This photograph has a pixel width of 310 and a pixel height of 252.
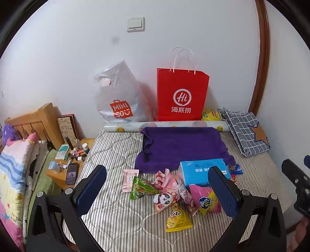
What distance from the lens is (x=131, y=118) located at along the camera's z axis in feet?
1.802

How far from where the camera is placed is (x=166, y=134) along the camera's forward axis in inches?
21.39

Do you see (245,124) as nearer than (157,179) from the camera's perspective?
No

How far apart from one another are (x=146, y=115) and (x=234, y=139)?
47.3cm

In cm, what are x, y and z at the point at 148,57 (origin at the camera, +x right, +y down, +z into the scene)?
(-4.3, -37.8, 51.8)

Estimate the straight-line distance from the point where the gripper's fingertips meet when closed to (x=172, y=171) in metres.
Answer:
0.284

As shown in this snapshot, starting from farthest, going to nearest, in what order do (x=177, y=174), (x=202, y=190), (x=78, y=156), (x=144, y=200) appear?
(x=78, y=156), (x=177, y=174), (x=144, y=200), (x=202, y=190)

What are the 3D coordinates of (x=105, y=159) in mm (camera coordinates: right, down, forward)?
(-201, 107, 430)

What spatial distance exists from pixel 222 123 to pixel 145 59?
1.702 ft

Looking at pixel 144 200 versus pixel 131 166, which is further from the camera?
pixel 131 166

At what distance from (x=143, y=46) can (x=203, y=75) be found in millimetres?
322

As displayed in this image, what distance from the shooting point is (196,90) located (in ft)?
1.640

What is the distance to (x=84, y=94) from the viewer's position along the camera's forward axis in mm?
611

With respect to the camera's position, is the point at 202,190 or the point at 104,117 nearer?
the point at 202,190

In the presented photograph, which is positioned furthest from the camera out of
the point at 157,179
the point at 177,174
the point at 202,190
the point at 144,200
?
the point at 177,174

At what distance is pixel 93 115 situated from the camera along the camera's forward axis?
2.302 ft

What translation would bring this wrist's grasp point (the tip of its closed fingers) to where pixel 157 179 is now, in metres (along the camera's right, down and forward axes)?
(0.002, 0.108, 0.211)

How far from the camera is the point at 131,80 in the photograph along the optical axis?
1.502ft

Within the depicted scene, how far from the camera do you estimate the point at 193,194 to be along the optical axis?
10.60 inches

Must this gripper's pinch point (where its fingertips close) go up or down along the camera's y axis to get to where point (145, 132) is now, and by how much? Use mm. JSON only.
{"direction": "up", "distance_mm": 32}

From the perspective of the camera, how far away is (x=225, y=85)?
601mm

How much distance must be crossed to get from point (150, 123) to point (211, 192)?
0.391 m

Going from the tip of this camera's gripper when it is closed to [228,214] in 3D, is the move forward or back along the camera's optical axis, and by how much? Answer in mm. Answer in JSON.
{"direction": "back", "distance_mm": 70}

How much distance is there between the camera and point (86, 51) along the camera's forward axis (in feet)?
1.498

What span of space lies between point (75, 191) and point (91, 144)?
2.599 feet

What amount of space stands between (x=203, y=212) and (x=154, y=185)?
163 millimetres

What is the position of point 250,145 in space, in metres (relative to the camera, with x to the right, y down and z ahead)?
(0.459, 0.064, 0.452)
